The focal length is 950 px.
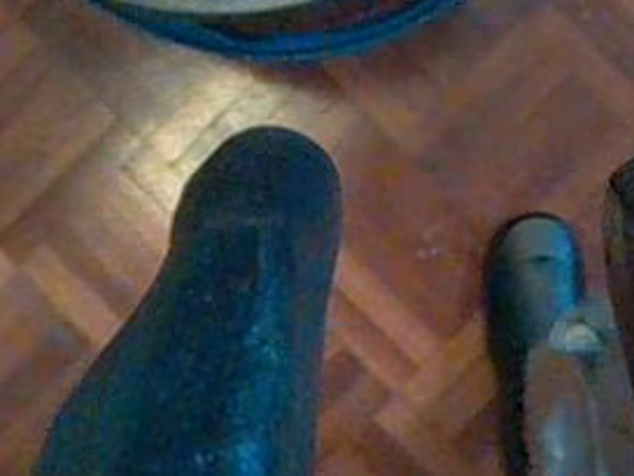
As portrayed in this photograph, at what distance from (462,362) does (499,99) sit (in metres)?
0.182

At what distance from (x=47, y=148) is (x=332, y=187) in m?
0.584

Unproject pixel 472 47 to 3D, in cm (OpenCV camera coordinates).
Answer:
(10.5, -12.8, 63.1)

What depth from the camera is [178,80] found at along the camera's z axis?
63.8 centimetres

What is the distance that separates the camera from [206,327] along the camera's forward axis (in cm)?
6.7

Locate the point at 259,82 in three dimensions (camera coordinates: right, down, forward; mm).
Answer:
(-38, -103, 637)

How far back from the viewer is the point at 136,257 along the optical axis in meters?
0.655

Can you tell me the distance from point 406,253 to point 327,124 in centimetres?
10.2

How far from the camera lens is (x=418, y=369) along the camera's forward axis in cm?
65.2

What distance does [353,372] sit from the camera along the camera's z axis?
654 mm

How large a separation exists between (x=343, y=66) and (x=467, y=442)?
0.883 feet

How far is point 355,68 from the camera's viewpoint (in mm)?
635

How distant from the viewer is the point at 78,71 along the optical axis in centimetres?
64.0

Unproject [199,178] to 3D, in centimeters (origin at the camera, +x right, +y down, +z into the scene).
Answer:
(-1.1, -0.6, 9.1)

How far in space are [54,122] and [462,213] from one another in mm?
281

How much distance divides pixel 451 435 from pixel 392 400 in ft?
0.153

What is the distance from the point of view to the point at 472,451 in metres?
0.656

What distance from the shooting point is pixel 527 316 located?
1.974 feet
